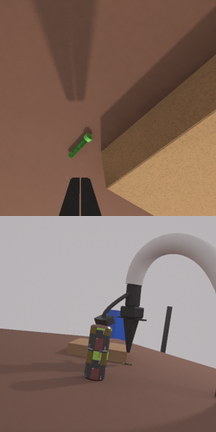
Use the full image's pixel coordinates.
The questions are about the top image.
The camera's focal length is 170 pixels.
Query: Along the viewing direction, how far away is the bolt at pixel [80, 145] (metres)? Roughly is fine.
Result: The depth is 0.16 metres.
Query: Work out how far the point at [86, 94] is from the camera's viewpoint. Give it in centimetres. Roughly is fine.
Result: Roughly 14 centimetres from the viewpoint.
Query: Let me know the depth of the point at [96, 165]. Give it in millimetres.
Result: Looks like 184 millimetres.
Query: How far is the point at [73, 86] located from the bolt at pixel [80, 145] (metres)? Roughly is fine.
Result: Somewhere around 0.06 metres.
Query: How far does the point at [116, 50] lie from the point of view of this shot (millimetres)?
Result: The point at [116, 50] sits about 129 millimetres away.
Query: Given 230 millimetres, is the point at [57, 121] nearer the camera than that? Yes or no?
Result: Yes
